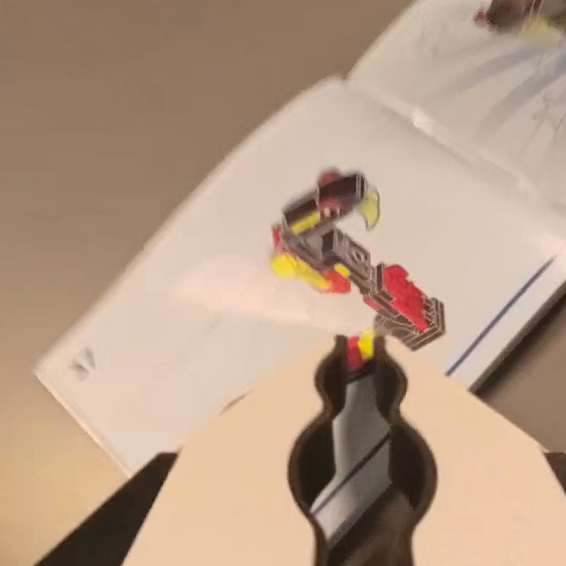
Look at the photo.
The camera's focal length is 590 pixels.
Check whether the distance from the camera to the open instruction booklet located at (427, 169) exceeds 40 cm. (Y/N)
N
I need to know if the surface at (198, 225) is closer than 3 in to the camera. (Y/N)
N
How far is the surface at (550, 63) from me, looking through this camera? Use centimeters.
~19.4 cm
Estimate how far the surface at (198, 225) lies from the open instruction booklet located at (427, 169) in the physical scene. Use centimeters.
~7.3 cm
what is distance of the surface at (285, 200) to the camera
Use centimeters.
~19.3 cm
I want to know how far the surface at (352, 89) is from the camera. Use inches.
~8.2 in
